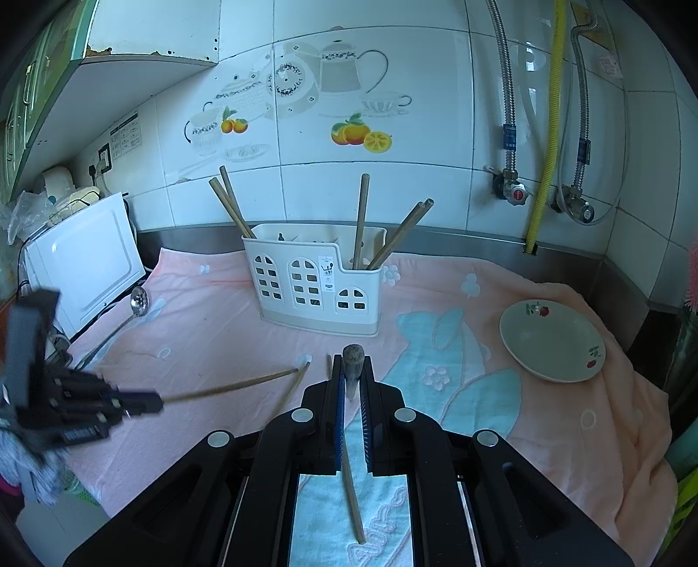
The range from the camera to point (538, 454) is 195 mm.
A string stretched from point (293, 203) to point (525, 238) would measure 428 mm.
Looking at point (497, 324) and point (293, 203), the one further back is point (293, 203).
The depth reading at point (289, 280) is 358 mm.
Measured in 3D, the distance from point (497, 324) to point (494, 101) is 357 mm.
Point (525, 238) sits 395 mm from the camera.
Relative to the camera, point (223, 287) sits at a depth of 507 mm.
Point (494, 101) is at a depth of 288 mm.
